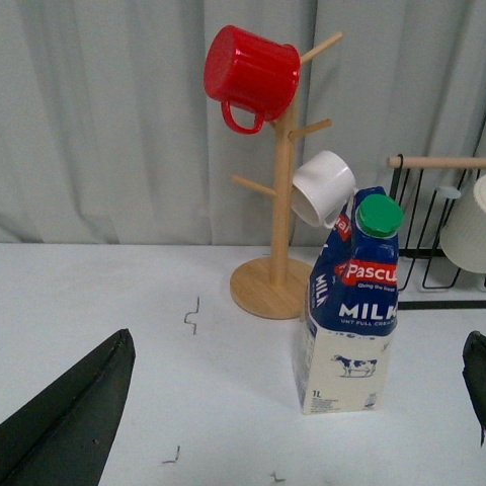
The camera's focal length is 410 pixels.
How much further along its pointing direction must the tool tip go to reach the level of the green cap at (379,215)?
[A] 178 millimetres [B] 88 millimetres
[A] 178 millimetres
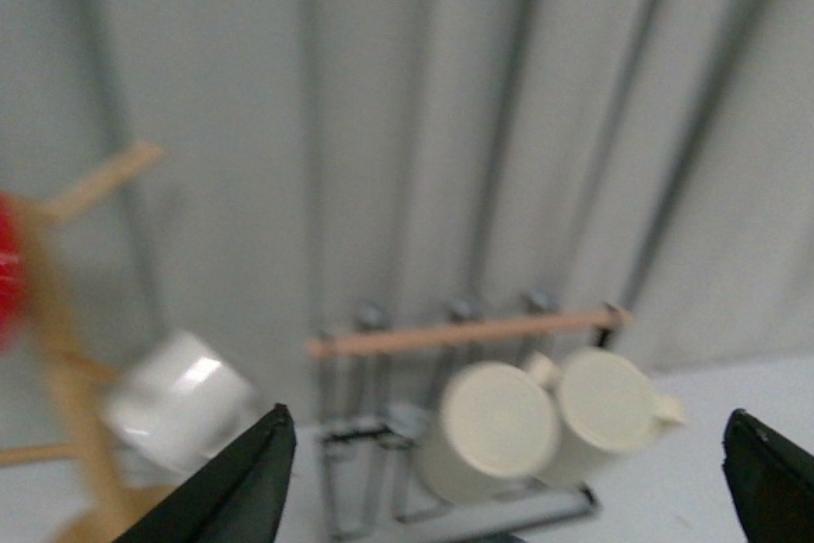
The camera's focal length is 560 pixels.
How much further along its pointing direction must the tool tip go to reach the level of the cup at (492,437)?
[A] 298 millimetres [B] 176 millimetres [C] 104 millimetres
[B] 176 millimetres
